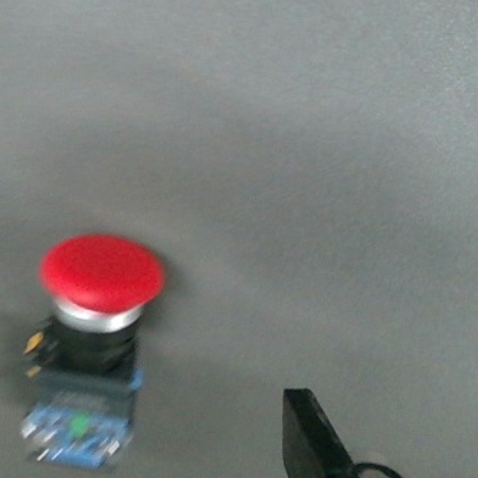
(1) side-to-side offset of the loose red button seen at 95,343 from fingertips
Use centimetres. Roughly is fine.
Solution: 1 cm left, more or less.
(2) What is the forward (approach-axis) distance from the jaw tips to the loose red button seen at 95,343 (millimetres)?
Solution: 19 mm along the approach axis.
